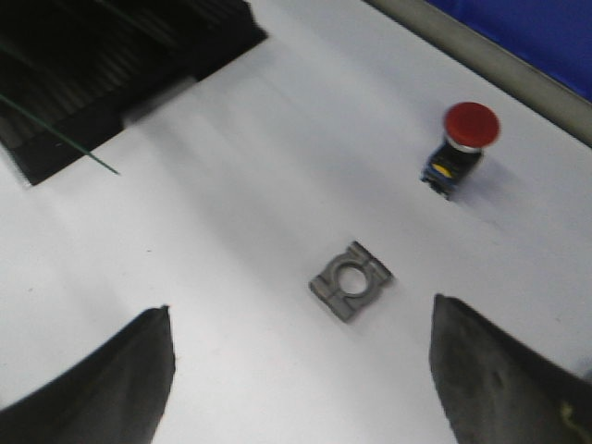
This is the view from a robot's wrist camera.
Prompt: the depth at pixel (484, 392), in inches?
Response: Around 3.5 in

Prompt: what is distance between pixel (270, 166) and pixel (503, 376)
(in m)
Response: Around 0.318 m

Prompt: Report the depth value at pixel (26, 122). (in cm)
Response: Around 36.8 cm

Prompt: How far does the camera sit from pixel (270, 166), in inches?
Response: Around 15.2 in

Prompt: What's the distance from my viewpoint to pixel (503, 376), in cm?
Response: Around 8.1 cm

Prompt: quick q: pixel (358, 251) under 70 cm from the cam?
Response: Yes

